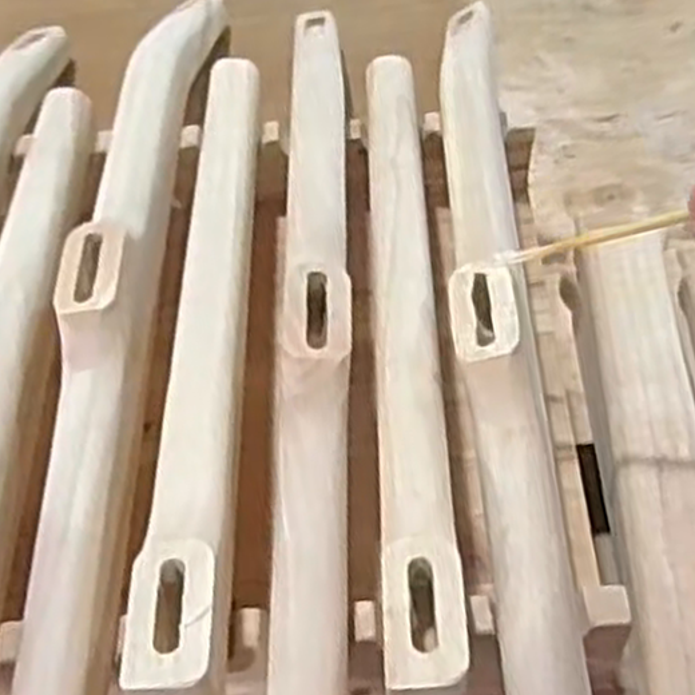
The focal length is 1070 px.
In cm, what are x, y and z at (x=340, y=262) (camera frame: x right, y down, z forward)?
(-0.3, -4.2, 53.8)

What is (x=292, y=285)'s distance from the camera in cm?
52.2

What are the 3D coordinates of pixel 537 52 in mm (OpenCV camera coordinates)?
(189, -289, 1056)

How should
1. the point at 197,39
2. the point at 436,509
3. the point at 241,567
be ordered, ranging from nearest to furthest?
the point at 436,509 → the point at 241,567 → the point at 197,39

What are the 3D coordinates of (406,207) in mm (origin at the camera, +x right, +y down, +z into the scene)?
(33, -74, 576)

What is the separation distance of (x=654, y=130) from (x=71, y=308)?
628mm

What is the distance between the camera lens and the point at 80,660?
43.0 cm

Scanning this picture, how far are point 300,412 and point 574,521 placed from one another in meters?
0.153

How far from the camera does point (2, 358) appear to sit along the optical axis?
0.524 m

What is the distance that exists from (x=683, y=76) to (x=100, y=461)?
74.1cm

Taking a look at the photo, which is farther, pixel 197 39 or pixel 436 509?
pixel 197 39

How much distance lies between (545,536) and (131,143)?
33.8 centimetres

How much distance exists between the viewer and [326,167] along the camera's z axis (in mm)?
602

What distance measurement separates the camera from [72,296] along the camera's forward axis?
528 millimetres

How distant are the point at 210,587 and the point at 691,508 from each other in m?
0.257

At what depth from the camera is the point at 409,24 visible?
0.852 metres

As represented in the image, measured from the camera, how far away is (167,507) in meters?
0.455

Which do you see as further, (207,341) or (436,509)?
(207,341)

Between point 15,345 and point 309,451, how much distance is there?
6.33 inches

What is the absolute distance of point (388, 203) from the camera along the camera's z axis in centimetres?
58.5

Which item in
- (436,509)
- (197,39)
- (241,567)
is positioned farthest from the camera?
(197,39)

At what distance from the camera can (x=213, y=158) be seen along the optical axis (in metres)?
0.626
